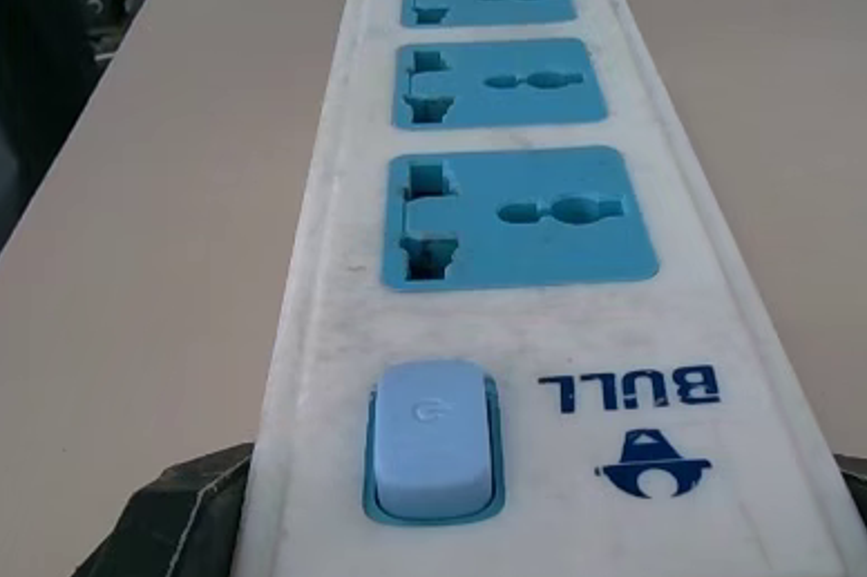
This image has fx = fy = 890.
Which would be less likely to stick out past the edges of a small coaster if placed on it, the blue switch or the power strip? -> the blue switch
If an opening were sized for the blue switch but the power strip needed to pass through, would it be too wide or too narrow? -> too narrow
